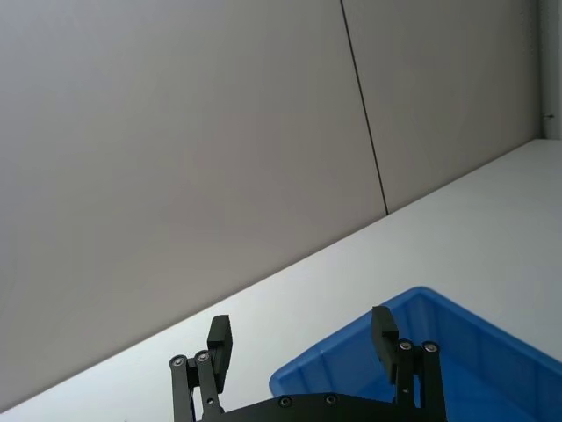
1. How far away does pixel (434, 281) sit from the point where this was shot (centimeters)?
44.2
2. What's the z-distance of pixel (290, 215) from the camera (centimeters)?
56.9
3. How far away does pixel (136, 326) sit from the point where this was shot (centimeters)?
50.0
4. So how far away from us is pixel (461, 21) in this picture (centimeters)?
61.9
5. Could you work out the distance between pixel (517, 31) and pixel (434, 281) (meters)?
0.567
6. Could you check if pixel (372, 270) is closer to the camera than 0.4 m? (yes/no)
No
